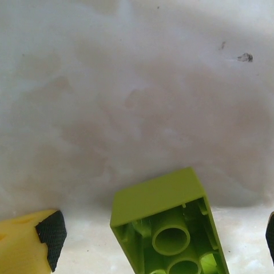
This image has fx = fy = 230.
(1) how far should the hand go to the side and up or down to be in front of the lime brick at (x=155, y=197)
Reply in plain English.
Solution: In the wrist camera view, aligning the jaws with the lime brick at (x=155, y=197) takes a move of 0.003 m left and 0.021 m up.
